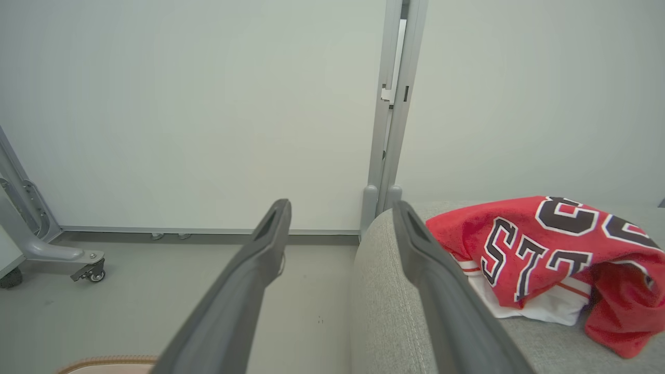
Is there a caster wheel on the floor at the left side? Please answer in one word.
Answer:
Yes
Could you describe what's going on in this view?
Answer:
Two dark gripper fingers reach into a plain room with a greenish-grey floor and large white panels in metal frames. On the right, a crumpled piece of clothing with bold lettering lies on a light grey upholstered surface. A small caster wheel supports the panel frame on the left.
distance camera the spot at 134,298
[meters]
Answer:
0.634m
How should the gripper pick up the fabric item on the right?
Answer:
Pinch a raised fold of the cloth gently and lift it slowly so it doesn't snag.
